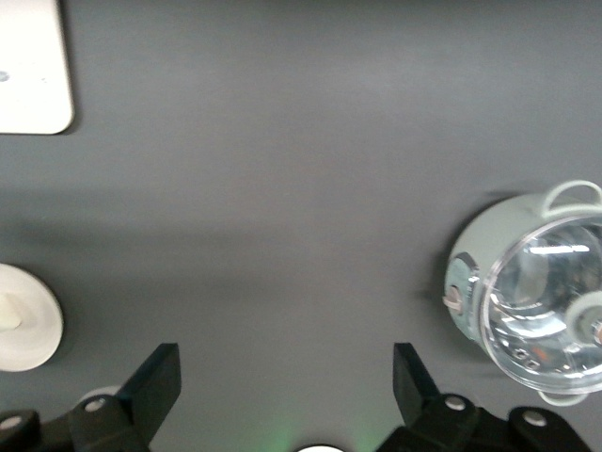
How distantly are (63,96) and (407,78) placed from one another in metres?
0.49

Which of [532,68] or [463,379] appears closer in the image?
[532,68]

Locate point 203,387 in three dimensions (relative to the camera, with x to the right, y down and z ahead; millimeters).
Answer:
(-180, 287, 651)

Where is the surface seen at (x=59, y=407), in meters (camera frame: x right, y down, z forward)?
(-0.455, 0.335, 0.672)

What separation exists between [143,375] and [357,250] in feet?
1.54

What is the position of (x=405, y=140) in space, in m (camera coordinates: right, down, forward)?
(0.148, -0.125, 0.525)

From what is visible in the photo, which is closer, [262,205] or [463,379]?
[262,205]

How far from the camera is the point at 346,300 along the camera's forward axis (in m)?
0.60

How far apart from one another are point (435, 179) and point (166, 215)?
0.41 m

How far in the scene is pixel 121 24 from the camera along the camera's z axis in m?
0.50

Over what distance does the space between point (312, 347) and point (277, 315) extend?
0.08 meters

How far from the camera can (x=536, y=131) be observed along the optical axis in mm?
515

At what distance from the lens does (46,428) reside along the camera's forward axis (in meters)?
0.10

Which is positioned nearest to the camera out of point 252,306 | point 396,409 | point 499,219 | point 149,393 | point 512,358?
point 149,393

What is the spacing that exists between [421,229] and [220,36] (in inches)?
15.86

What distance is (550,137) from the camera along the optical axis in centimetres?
51.7

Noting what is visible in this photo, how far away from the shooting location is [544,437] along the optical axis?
0.291 ft

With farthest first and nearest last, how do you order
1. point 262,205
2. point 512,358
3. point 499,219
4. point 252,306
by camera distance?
point 252,306, point 262,205, point 499,219, point 512,358

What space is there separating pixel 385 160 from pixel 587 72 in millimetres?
293

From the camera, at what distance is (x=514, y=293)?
0.55 meters

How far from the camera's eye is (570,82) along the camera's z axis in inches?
19.56

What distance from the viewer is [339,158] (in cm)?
53.6

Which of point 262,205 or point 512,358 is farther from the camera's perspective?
point 262,205
